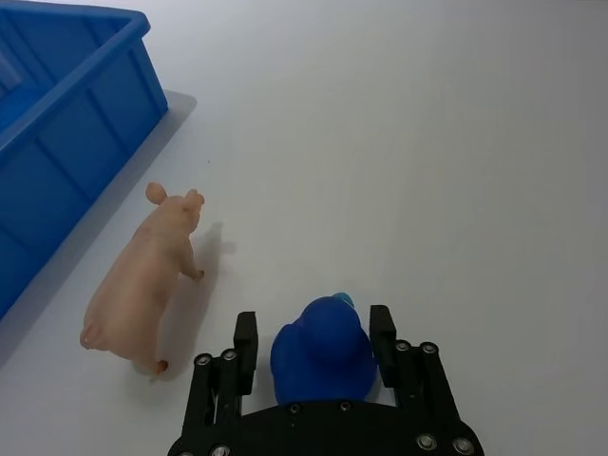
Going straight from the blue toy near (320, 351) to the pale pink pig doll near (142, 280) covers 8.2 cm.
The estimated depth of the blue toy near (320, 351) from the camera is 15.2 cm.
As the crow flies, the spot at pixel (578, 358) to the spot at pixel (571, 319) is 2.0 cm.
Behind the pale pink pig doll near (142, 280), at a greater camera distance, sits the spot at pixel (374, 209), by 7.2 cm.
